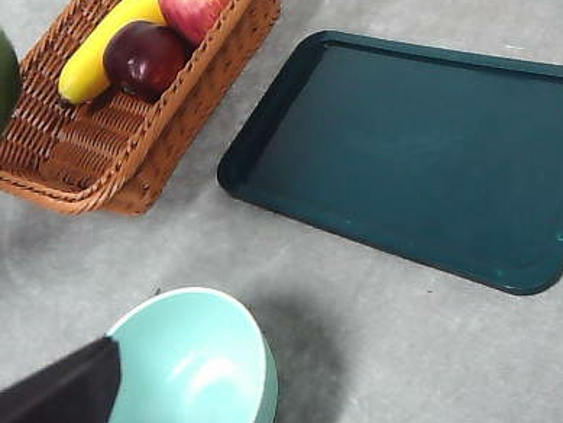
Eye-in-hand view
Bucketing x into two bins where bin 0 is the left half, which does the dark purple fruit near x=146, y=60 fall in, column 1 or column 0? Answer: column 0
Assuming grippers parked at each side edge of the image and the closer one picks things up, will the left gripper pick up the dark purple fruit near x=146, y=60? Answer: yes
